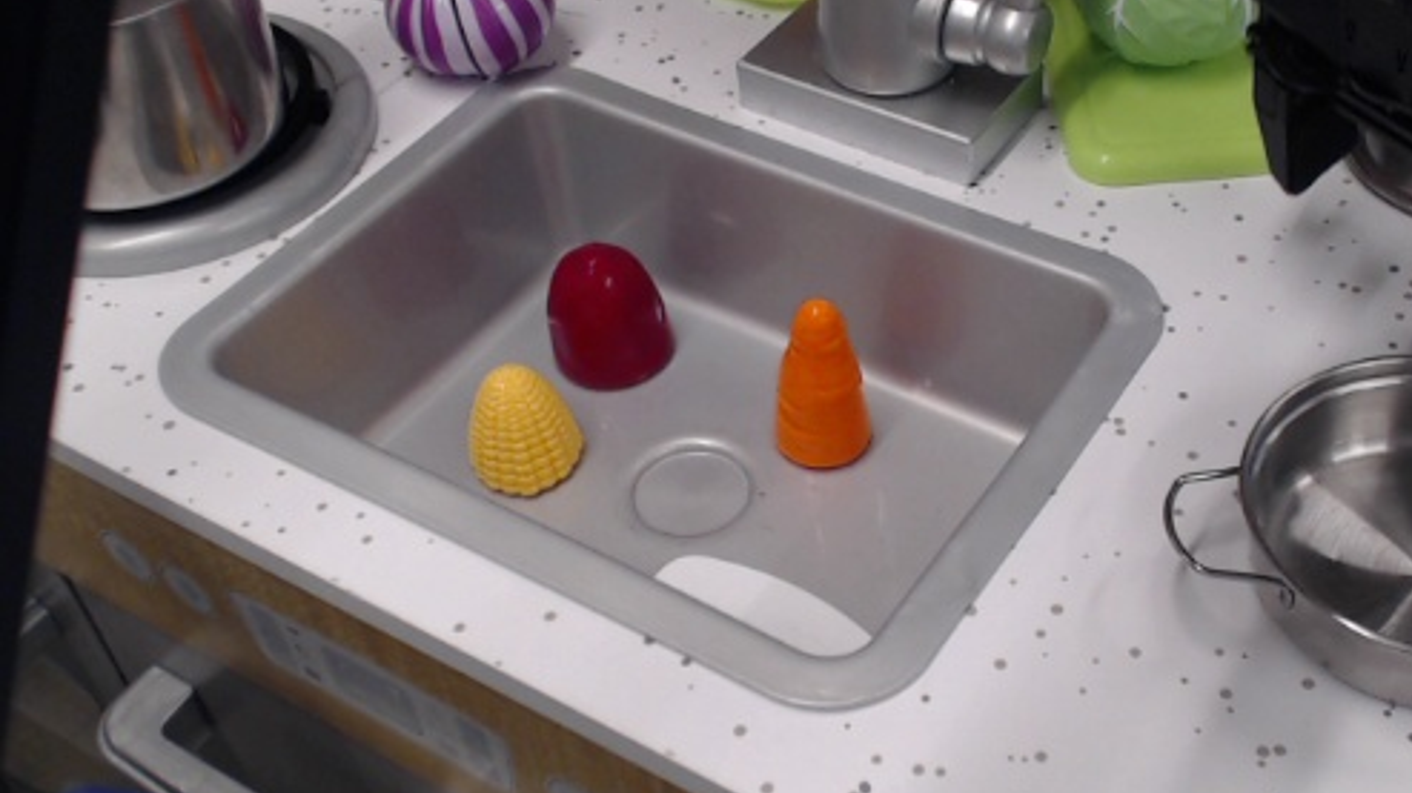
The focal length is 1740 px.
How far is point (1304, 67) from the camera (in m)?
0.480
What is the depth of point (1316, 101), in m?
0.492
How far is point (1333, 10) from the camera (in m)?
0.465
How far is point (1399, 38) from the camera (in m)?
0.431
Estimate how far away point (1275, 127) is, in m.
0.498
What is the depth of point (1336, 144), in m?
0.516
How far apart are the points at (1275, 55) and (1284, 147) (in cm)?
3.3
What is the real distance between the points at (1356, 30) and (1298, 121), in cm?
5.2
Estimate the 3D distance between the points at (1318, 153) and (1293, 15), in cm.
5.8
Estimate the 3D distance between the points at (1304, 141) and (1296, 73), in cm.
2.9
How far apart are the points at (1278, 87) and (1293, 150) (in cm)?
2.5
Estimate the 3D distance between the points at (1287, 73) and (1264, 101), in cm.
1.6
